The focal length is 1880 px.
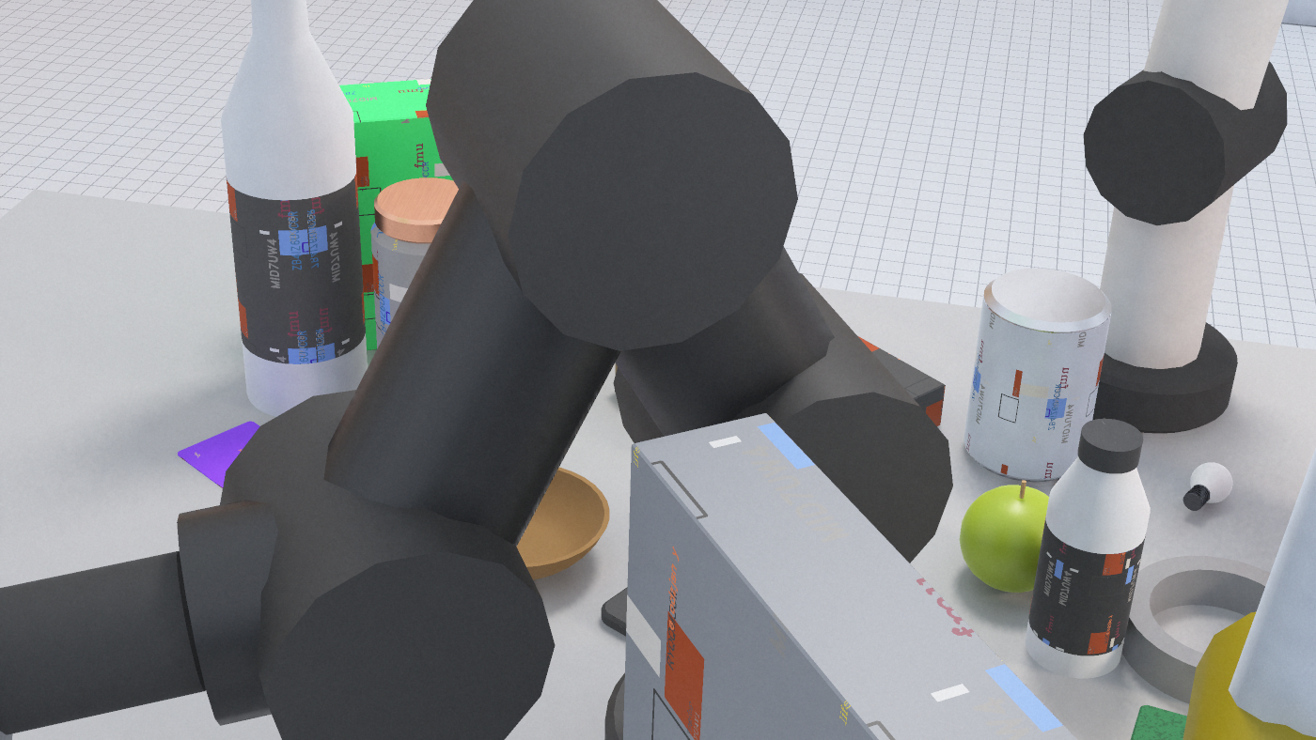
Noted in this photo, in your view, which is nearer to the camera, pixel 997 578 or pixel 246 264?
pixel 997 578

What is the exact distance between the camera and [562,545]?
104.9 cm

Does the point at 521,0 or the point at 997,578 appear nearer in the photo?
the point at 521,0

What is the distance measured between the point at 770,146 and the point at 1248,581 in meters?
0.49

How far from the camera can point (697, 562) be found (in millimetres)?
578

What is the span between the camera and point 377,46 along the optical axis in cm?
376.6

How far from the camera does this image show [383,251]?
107.9 cm

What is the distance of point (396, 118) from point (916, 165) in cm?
229.4

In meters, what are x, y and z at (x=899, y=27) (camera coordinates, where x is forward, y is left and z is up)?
(3.949, -0.507, 0.720)

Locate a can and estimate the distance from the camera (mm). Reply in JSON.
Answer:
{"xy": [1035, 372], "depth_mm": 1082}

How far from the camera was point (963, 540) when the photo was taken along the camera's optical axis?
1021 mm

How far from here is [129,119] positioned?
11.220 ft

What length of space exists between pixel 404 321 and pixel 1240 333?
7.801 ft

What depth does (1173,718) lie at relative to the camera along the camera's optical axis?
892mm

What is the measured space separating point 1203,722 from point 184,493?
623mm

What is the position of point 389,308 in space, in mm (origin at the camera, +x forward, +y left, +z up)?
(1096, 157, 36)

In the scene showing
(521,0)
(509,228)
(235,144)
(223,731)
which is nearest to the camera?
(509,228)

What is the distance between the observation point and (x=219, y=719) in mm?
710
